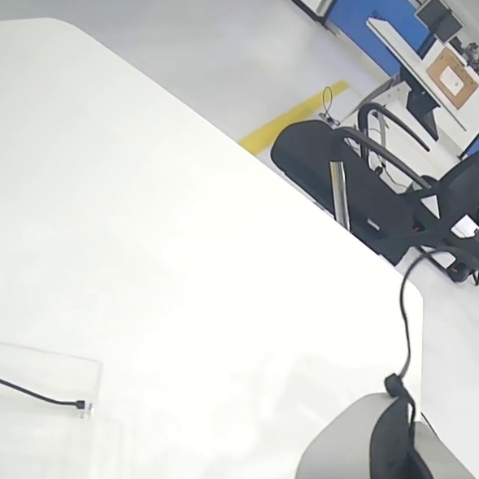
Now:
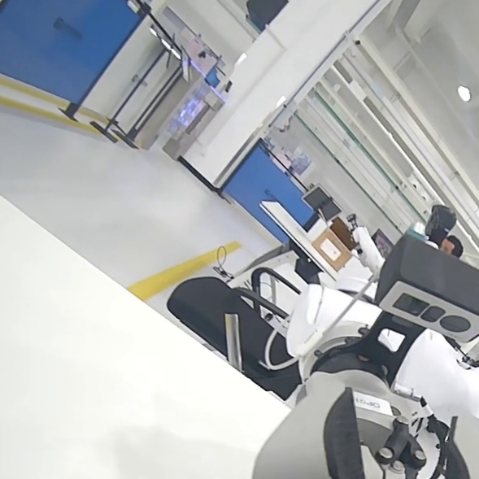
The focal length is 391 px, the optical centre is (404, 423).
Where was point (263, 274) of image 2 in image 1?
[371, 113]
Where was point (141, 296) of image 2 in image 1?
[252, 149]
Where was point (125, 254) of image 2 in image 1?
[229, 106]
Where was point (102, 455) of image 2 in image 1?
[196, 322]
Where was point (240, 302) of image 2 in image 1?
[345, 147]
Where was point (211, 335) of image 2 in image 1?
[317, 189]
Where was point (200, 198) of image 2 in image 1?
[303, 30]
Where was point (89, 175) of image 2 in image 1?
[186, 17]
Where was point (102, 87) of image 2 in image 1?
out of view
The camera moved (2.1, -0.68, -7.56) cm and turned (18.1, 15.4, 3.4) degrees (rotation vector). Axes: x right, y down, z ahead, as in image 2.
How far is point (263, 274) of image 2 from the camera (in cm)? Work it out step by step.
Same point in image 1: (371, 113)
Lens distortion: too large to triangulate
Depth by eye ≈ 146.7 cm
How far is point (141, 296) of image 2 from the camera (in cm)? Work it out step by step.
Same point in image 1: (252, 149)
Lens distortion: too large to triangulate
Depth by eye ≈ 210.8 cm
